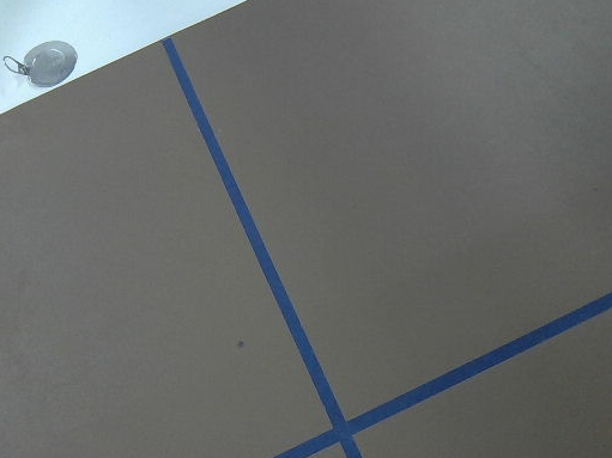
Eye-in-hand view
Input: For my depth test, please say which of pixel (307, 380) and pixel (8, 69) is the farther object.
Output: Pixel (8, 69).
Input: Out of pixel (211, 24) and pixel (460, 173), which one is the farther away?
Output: Pixel (211, 24).
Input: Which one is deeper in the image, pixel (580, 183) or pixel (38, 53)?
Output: Pixel (38, 53).
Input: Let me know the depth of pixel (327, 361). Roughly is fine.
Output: About 42 cm.
